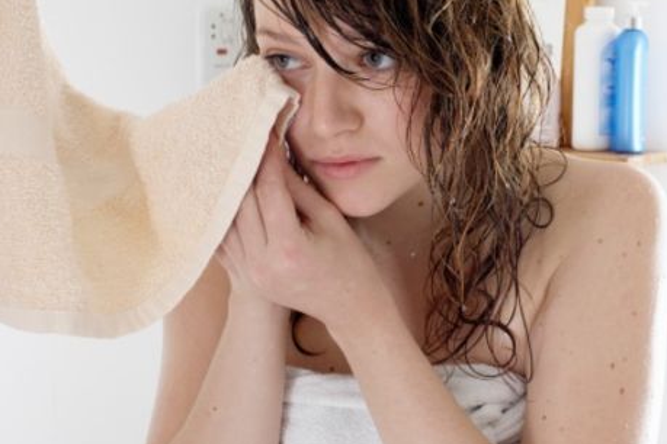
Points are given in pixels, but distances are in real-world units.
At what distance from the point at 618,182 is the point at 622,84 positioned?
3.17 feet

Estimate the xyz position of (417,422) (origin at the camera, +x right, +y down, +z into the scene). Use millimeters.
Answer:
(68, 161, 1014)

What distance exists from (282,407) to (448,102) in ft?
1.05

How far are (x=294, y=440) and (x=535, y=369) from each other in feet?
0.74

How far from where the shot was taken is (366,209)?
1.08 m

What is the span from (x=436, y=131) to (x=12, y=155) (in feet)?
1.42

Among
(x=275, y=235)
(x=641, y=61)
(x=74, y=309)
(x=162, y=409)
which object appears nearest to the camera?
(x=74, y=309)

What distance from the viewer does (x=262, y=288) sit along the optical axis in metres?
1.03

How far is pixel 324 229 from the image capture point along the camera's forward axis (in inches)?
40.5

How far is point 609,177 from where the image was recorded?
116 cm

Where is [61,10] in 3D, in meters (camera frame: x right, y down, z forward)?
(-0.45, -0.35, 2.14)

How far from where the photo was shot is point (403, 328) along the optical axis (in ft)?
3.41

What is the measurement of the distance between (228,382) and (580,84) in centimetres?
117

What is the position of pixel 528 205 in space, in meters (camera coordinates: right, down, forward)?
(0.18, -0.02, 1.17)

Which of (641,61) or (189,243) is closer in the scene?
(189,243)

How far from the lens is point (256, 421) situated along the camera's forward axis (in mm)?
1108

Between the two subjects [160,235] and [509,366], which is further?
[509,366]

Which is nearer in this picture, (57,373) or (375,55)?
(375,55)

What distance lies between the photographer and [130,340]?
7.76 ft

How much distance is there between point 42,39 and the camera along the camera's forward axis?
73 cm

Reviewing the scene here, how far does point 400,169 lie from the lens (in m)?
1.07

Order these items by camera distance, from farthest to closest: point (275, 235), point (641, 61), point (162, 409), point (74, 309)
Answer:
point (641, 61), point (162, 409), point (275, 235), point (74, 309)

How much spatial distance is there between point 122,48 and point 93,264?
5.02ft
